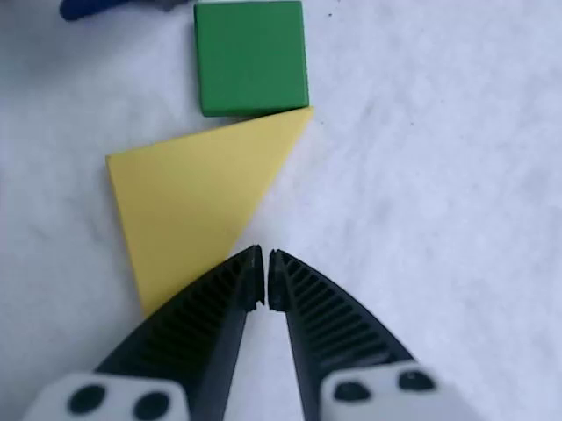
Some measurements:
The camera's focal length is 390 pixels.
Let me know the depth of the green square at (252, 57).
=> 13.4 cm
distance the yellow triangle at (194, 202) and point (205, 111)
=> 3.1 cm
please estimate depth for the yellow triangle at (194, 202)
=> 13.2 cm
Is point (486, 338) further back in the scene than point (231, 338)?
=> Yes
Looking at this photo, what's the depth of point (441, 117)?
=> 14.5 cm
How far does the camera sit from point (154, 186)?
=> 13.1 cm
